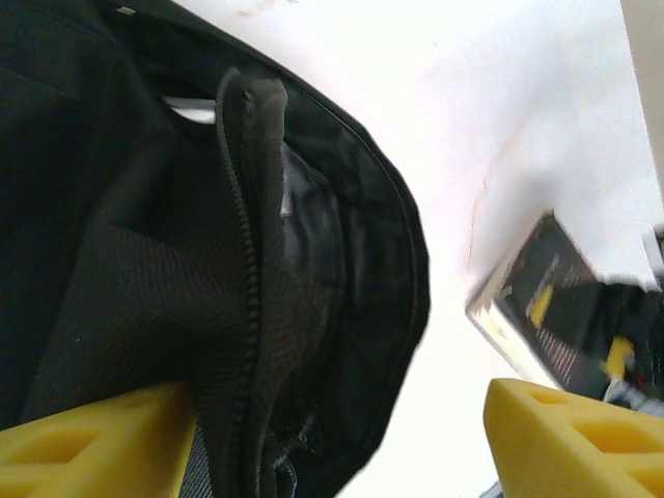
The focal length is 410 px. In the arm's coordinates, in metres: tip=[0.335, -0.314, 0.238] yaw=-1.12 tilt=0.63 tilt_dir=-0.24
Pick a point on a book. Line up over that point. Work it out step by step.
Book: pixel (533, 268)
Where the gripper would land: (210, 305)
Offset right in the image ~ 0.308 m
Offset up in the image ~ 0.021 m
Image right, in the arm's axes = (cos(yaw), sin(yaw)) = (cos(-1.12), sin(-1.12)) = (0.436, -0.900)
Image up, in the arm's axes = (-sin(yaw), cos(yaw)) = (0.900, 0.436)
Move = offset right * image right + offset up * image up = 0.308 * (0.436, -0.900) + 0.021 * (0.900, 0.436) = (0.153, -0.268) m
Goal = tip + move = (0.335, -0.314) + (0.153, -0.268) = (0.488, -0.582) m
Length of the move = sqrt(0.153**2 + (-0.268)**2) = 0.309 m
Lined up before moving (within 0.02 m)? 0.309 >= 0.02, so no
